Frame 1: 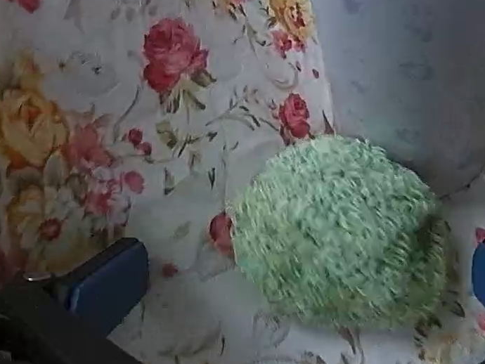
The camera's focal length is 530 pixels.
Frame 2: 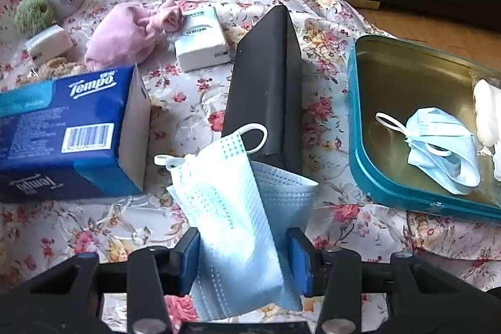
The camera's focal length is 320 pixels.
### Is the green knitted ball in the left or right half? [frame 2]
left

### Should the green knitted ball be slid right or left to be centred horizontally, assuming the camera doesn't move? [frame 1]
left

